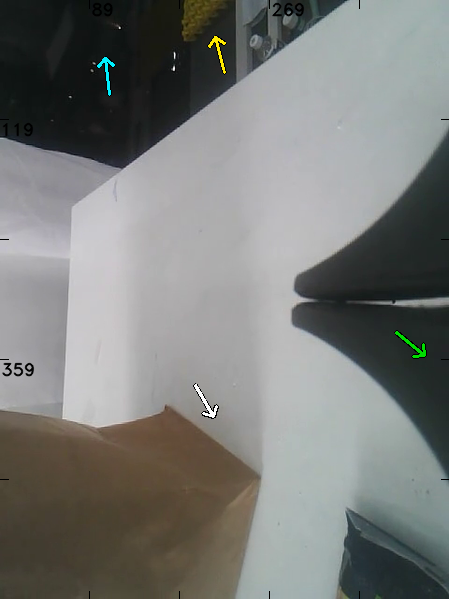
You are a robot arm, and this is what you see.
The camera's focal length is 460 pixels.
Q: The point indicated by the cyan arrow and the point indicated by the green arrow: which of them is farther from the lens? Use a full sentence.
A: Of the pair the point indicated by the cyan arrow and the point indicated by the green arrow, the one farther out is the point indicated by the cyan arrow.
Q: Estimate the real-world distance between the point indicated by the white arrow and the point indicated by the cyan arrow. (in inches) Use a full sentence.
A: The direct distance between the point indicated by the white arrow and the point indicated by the cyan arrow works out to 99.7 inches.
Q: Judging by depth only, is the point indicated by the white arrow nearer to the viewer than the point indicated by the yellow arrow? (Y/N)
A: Y
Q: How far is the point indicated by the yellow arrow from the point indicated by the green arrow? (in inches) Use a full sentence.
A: Measured in 3D, the distance from the point indicated by the yellow arrow to the point indicated by the green arrow is 72.1 inches.
